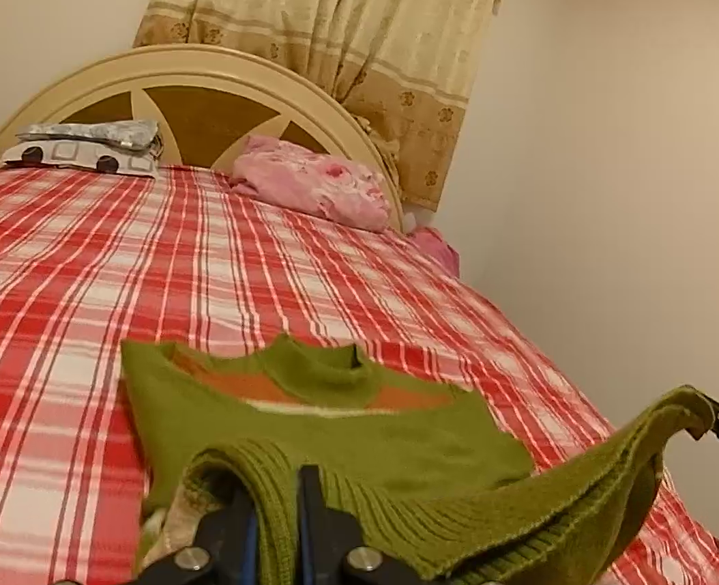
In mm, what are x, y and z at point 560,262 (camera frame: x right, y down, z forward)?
(977, -182, 1863)

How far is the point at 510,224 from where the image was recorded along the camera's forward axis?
2.212 meters

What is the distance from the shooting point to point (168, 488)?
21.2cm

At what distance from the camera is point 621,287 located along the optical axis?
1521 mm

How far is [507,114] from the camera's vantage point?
2.003 meters

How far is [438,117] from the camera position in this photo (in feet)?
6.139

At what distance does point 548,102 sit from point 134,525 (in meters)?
2.509

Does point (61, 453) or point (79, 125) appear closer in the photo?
point (61, 453)

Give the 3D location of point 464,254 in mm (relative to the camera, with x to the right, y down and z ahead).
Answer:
(578, -218, 2251)

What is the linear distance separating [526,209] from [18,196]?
2191 millimetres

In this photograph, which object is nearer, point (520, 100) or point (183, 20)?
point (183, 20)

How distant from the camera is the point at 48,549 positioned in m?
0.158

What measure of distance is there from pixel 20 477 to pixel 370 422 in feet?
1.019

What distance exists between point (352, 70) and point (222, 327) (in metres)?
1.574

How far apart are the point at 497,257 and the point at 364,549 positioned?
2344mm

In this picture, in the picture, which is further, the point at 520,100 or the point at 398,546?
the point at 520,100

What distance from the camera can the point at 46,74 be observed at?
1198mm

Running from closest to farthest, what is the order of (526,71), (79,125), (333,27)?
(79,125)
(333,27)
(526,71)

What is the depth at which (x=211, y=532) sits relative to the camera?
0.245 ft

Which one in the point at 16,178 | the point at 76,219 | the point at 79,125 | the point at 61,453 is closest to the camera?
the point at 61,453

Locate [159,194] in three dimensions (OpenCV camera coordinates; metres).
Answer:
(-0.517, -0.282, 1.013)

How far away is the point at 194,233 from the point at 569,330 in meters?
1.633

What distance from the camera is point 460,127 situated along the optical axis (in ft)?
6.285
